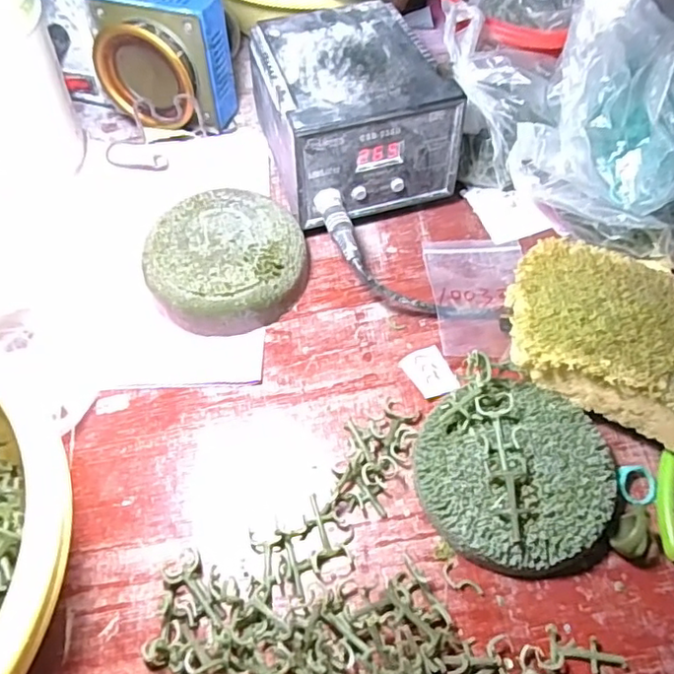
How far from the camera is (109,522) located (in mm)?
329

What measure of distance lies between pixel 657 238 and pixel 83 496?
0.388m

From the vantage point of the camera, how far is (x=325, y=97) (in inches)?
14.82

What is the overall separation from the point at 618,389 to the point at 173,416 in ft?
0.834

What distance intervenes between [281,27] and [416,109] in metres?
0.133

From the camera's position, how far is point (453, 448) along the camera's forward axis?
32.7cm

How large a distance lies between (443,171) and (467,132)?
0.040 m

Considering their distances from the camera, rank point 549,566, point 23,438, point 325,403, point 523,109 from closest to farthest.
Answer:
point 23,438
point 549,566
point 325,403
point 523,109

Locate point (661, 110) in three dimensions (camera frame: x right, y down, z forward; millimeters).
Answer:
(190, -133, 351)

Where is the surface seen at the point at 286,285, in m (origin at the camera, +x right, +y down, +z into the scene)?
(-0.033, -0.033, 0.384)

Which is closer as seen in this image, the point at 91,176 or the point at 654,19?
the point at 654,19

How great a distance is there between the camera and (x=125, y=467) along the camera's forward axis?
1.133 feet

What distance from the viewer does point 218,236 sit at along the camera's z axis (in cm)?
38.7

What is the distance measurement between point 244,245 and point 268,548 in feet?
0.605

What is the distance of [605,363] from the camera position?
12.60 inches

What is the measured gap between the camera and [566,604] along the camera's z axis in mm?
307

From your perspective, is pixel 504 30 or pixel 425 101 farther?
pixel 504 30

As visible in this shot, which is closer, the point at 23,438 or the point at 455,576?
the point at 23,438

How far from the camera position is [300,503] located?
334 mm

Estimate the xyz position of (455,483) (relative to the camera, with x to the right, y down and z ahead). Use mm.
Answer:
(63, 78, 318)

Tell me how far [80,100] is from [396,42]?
0.271 metres

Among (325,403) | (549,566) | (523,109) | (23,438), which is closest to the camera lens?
(23,438)

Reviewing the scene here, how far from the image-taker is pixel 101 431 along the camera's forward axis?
35.6cm
